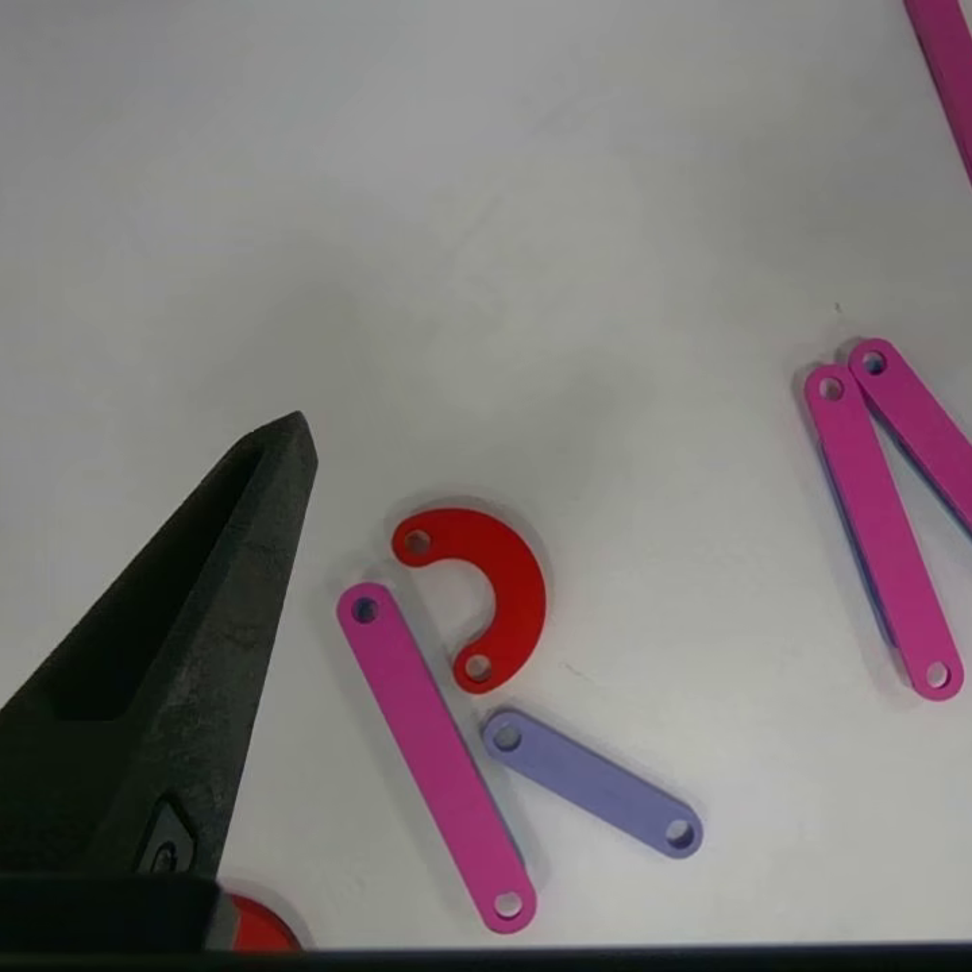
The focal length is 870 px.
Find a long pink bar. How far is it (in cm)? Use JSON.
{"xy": [897, 575], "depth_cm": 32.0}
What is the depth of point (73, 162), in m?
0.33
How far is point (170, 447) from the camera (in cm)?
31.7
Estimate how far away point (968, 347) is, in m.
0.34
